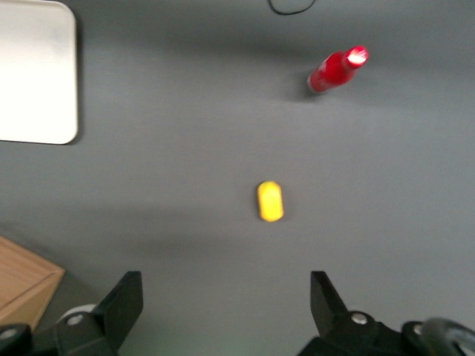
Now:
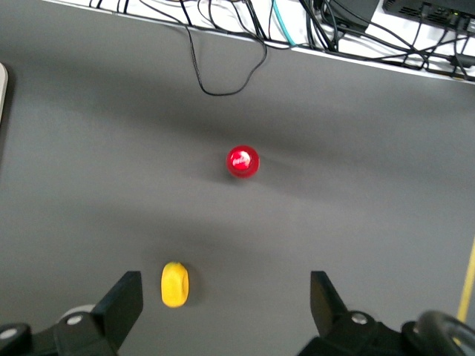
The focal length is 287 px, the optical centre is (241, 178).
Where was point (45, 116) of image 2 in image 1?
[119, 56]
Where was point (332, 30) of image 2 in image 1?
out of view
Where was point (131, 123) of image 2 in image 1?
[207, 53]
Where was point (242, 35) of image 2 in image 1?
out of view
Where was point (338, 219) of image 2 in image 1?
[412, 123]
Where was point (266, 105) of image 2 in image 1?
[337, 18]
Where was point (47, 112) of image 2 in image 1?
[120, 52]
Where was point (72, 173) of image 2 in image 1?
[155, 110]
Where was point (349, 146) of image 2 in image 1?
[420, 50]
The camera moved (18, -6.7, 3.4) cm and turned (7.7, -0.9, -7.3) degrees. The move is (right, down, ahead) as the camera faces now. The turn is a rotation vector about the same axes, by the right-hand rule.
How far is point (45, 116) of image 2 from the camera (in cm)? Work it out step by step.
Match in image 1: (119, 56)
Lens distortion: small
Corrected for the turn = (119, 56) rotated by (-7.7, 0.9, 7.3) degrees = (143, 87)
Shift in x = 143 - 45 = 98 px
Pixels from centre = 143 - 241 = -98 px
Depth = (focal length * move right - pixels from centre * move ahead) / shift = (287 * 18 - (-98) * 3.4) / 98 = (5166 - (-333.2)) / 98 = 5499.2 / 98 = 56.1 cm
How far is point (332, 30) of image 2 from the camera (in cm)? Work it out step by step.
Match in image 1: out of view, so can't triangulate
Depth by eye ~ 54.0 cm
